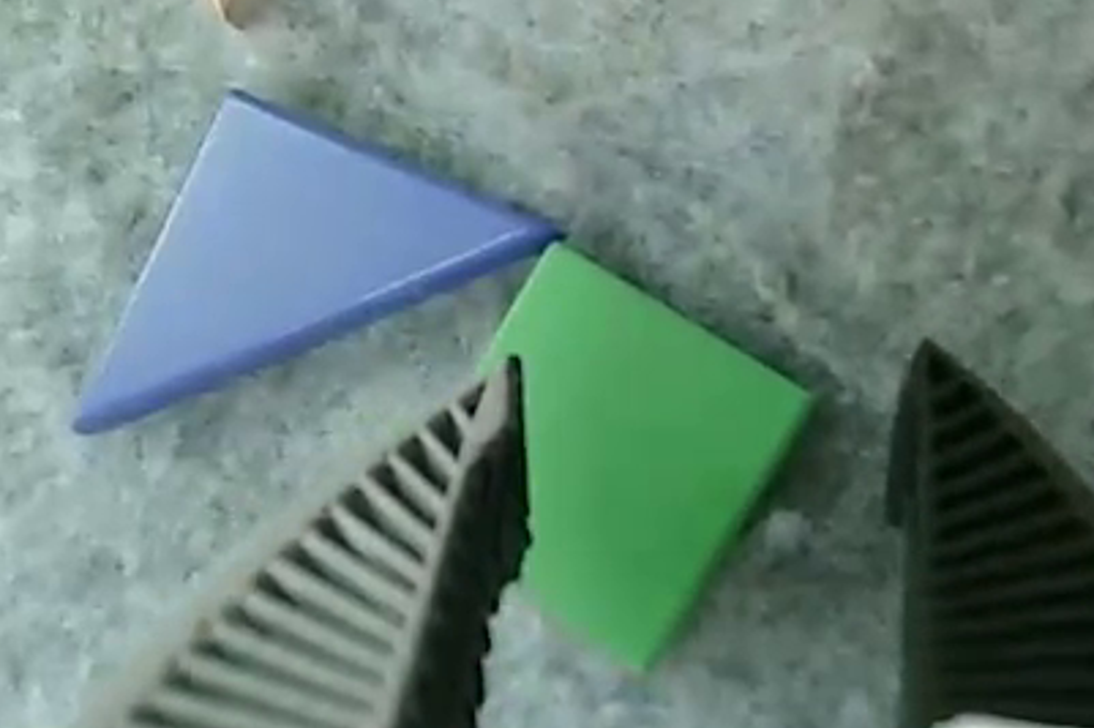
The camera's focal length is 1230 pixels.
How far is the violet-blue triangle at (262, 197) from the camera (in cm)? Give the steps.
True size ≈ 3.3 cm
Edge pixels: (223, 103), (323, 342)
Size in pixels = √((323 - 223)² + (342 - 103)²) = 259 px
Depth = focal length · true size / size in pixels = 1230 · 3.3 / 259 = 15.7 cm
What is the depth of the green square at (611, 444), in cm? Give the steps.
True size ≈ 3.4 cm
Edge pixels: (525, 588), (687, 319)
Size in pixels = √((687 - 525)² + (588 - 319)²) = 314 px
Depth = focal length · true size / size in pixels = 1230 · 3.4 / 314 = 13.3 cm
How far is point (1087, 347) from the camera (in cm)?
13.0
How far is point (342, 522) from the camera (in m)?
0.102
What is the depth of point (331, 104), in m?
0.157
